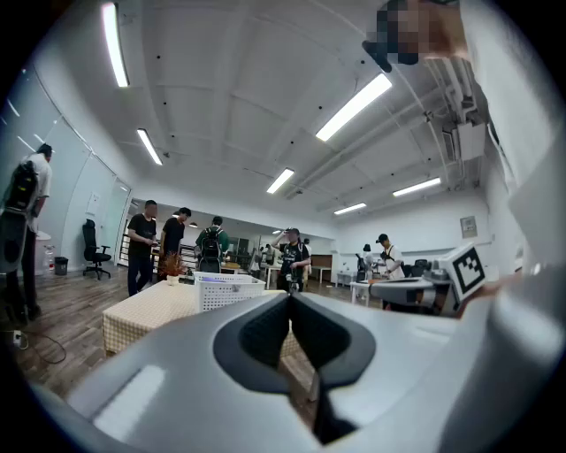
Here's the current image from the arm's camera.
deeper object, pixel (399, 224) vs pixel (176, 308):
pixel (399, 224)
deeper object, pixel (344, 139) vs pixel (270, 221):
pixel (270, 221)
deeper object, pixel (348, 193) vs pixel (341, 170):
pixel (348, 193)
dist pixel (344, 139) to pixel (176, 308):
3.5 metres
